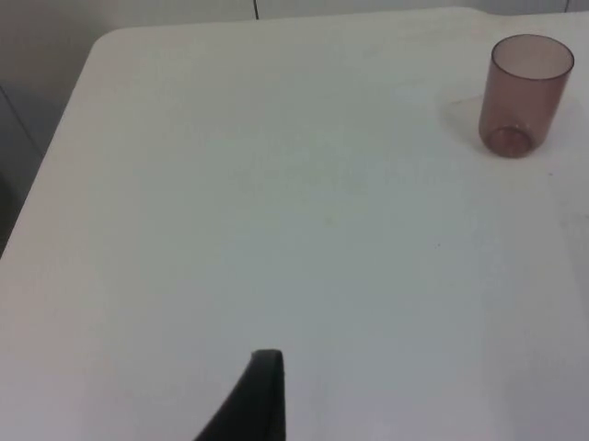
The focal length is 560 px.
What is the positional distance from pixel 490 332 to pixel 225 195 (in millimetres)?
271

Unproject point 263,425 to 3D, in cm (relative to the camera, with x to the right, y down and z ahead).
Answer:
(-0.7, 4.2, 12.2)

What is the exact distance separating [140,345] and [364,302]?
181 millimetres

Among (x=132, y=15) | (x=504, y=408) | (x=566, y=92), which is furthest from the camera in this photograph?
(x=132, y=15)

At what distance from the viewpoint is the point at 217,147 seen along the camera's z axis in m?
0.597

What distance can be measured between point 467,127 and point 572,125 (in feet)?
0.343

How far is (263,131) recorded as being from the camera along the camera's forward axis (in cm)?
60.9

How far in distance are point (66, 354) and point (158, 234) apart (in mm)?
131

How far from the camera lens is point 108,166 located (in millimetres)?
587

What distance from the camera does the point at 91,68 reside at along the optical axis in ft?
2.339

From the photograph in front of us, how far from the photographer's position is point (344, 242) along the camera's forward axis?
1.642 ft

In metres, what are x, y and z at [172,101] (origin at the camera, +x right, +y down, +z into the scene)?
(-0.145, -0.150, 0.655)

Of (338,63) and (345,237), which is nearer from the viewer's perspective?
(345,237)

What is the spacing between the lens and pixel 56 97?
87.5 centimetres

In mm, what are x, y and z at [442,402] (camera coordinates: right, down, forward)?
(101, 121, 400)

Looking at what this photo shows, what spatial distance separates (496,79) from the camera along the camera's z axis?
510 mm

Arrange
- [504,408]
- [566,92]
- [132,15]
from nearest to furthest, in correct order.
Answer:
[504,408] < [566,92] < [132,15]

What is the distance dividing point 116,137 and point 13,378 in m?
0.284

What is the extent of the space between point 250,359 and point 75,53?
23.34 inches

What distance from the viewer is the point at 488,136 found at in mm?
556

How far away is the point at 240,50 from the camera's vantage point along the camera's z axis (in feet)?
2.350

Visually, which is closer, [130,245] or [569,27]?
[130,245]

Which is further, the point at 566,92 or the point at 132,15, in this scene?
the point at 132,15
